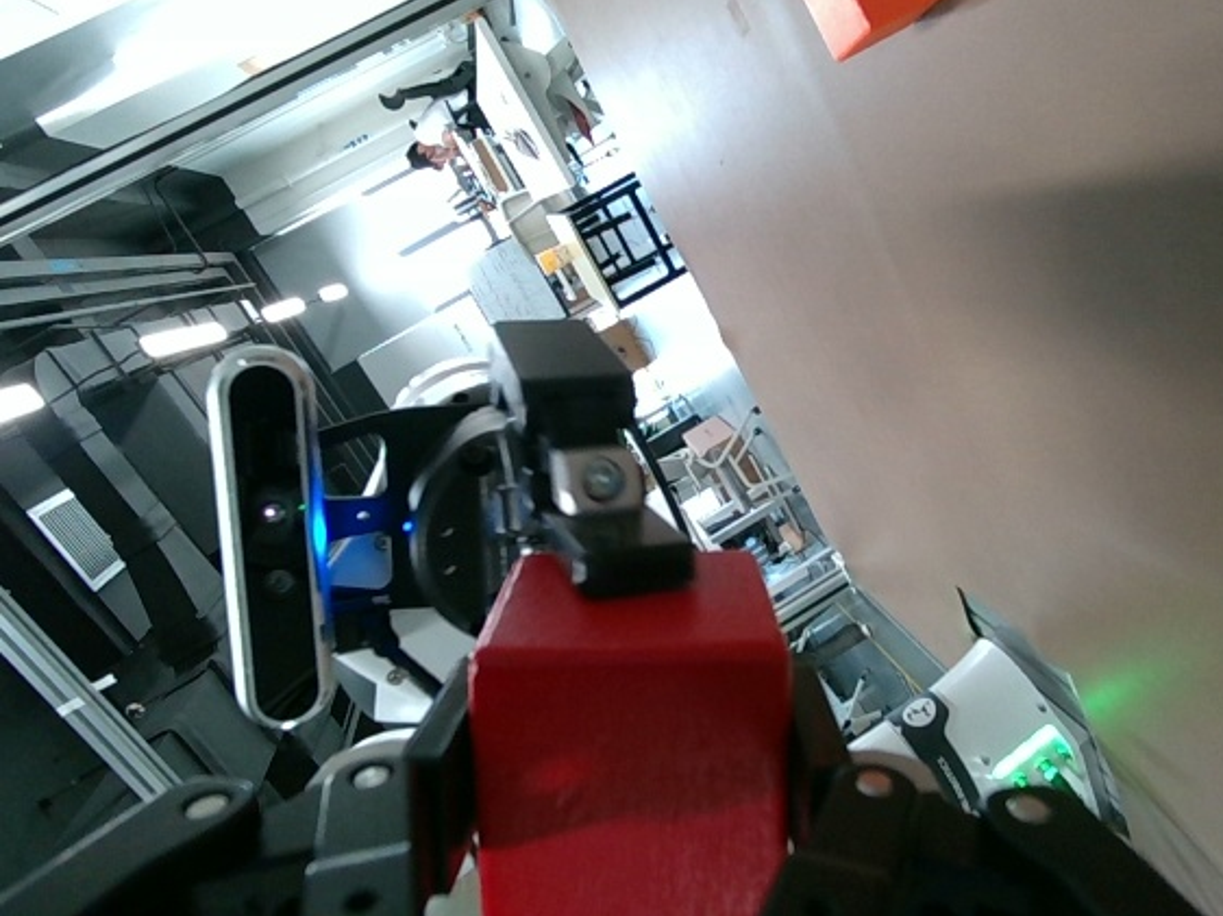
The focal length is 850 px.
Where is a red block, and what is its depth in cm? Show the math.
Position in the image: (632, 716)
Edges: (473, 735), (788, 735)
Span in pixels = 788 - 473 = 315 px
Physical span ~ 4.9 cm
Distance from the camera = focal length * physical span / span in pixels = 850 * 4.9 / 315 = 13.2 cm
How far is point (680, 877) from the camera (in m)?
0.132
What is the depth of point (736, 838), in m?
0.131
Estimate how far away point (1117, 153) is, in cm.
36.5
